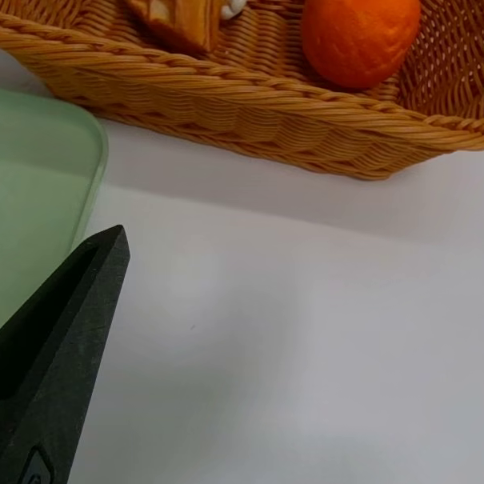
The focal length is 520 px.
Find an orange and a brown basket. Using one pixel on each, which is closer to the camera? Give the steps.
Orange: pixel (360, 15), depth ≈ 30.3 cm
Brown basket: pixel (246, 102), depth ≈ 24.4 cm
Depths: 24.4 < 30.3
Answer: brown basket
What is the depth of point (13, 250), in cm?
27.0
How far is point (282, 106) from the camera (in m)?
0.25
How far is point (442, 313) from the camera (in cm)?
31.0
